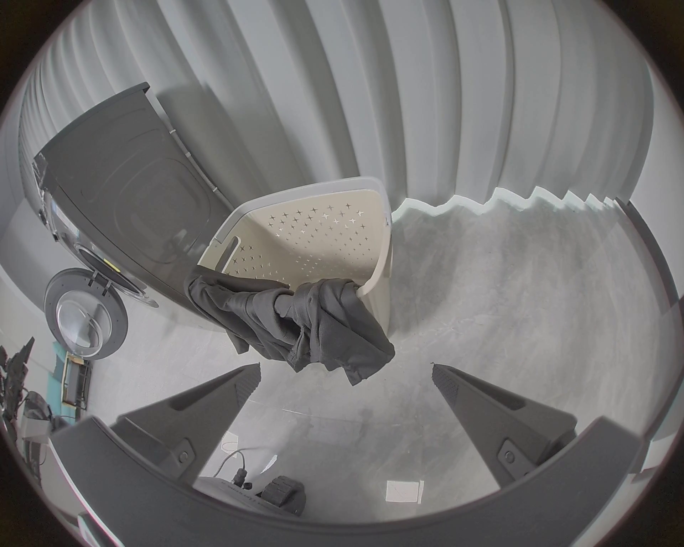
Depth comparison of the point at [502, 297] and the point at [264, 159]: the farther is the point at [264, 159].
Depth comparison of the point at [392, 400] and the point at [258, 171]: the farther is the point at [258, 171].
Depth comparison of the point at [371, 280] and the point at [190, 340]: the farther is the point at [190, 340].
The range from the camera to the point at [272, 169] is 61.3cm.
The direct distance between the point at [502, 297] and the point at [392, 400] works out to 43.2cm.
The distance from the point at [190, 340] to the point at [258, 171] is 82.2cm.
